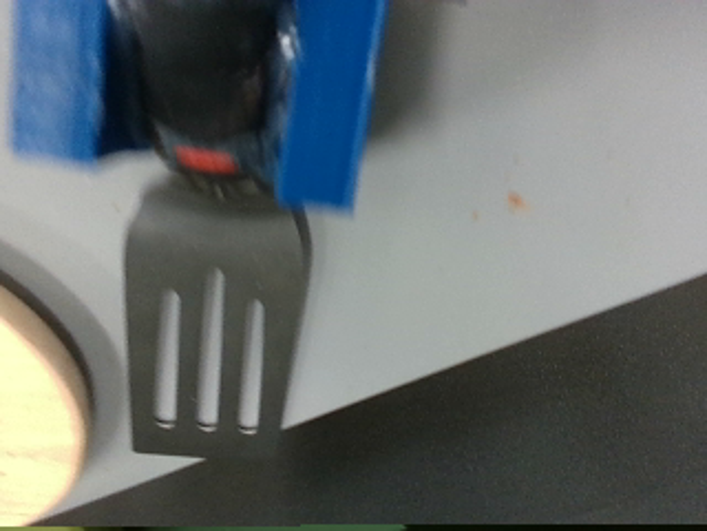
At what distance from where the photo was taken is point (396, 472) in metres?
0.30

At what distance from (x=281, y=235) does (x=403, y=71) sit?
0.151 feet

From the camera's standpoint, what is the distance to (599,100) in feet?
0.48

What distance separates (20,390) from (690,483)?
0.28 meters

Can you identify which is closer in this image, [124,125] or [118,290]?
[124,125]

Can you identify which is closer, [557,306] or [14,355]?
[14,355]

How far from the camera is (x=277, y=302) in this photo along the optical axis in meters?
0.17

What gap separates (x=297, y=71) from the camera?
0.10 metres

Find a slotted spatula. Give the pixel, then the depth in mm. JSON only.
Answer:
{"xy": [215, 332], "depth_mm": 179}

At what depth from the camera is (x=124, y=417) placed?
7.67 inches

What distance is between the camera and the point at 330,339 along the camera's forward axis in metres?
0.18

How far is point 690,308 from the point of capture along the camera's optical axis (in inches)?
8.58

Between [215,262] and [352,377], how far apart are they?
5.3 cm

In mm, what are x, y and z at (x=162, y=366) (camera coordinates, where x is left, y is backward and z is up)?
(55, -184, -28)

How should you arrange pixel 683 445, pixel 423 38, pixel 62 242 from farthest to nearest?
pixel 683 445 → pixel 62 242 → pixel 423 38

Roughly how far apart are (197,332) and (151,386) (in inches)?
0.96

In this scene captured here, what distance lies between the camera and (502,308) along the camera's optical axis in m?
0.18

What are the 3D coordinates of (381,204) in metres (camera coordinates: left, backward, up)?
(-0.004, -0.159, 0.014)
